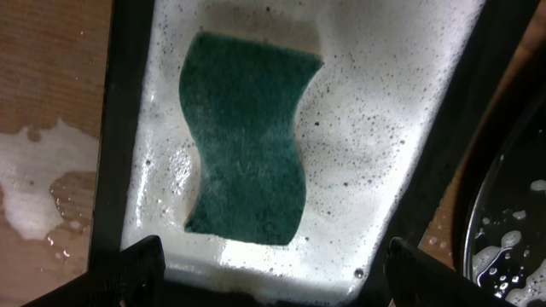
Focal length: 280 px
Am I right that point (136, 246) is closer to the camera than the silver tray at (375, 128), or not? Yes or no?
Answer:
yes
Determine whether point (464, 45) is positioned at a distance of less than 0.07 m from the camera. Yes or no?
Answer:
no
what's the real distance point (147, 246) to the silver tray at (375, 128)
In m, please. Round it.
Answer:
Around 0.14 m.
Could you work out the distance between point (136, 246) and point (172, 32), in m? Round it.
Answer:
Looks like 0.12 m.
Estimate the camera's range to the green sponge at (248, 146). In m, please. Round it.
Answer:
0.17 m from the camera.
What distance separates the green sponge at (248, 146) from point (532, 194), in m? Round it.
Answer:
The distance is about 0.21 m.
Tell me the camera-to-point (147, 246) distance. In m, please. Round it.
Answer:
Around 0.08 m.
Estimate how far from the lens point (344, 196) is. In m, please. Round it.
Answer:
It's roughly 0.19 m from the lens.
